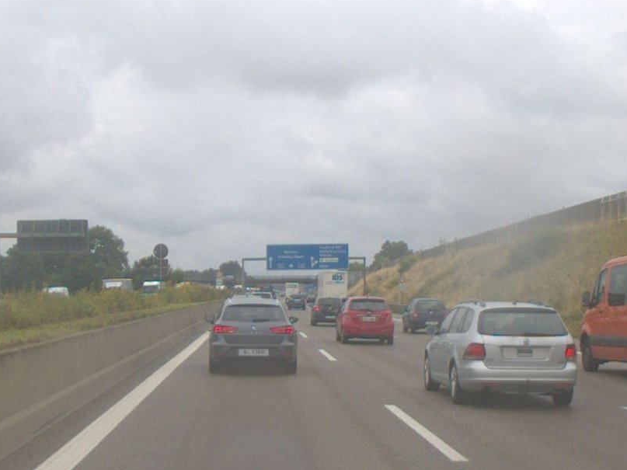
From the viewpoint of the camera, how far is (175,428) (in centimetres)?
1431

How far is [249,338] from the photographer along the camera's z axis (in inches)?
890

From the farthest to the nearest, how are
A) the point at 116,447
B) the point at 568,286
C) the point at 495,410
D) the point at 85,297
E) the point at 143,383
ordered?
the point at 568,286, the point at 85,297, the point at 143,383, the point at 495,410, the point at 116,447

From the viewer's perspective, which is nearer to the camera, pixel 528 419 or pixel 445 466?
pixel 445 466

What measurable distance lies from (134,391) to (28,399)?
20.6 ft

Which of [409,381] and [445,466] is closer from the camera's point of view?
[445,466]

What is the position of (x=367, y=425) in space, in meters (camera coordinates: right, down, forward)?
(0.64, 2.15, 14.80)

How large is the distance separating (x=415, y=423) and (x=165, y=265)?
49967mm

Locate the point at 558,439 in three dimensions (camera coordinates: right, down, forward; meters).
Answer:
(2.69, 2.13, 13.77)

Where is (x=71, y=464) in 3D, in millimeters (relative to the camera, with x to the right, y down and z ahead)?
(-2152, 1954, 11046)

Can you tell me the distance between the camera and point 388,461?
11.7 metres

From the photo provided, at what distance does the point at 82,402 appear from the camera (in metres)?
16.4

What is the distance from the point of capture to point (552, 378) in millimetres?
16284

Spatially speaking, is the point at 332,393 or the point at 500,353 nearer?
the point at 500,353

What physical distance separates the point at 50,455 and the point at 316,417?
15.6ft

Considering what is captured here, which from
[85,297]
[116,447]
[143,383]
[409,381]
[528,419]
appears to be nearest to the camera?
[116,447]

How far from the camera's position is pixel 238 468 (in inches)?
430

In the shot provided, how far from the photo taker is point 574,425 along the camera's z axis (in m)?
15.5

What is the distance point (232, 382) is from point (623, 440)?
9.98 metres

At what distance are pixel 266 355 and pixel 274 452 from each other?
33.8ft

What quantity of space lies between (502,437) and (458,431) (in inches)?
25.3

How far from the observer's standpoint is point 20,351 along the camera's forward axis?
13.0m

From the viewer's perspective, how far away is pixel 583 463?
11.7 m
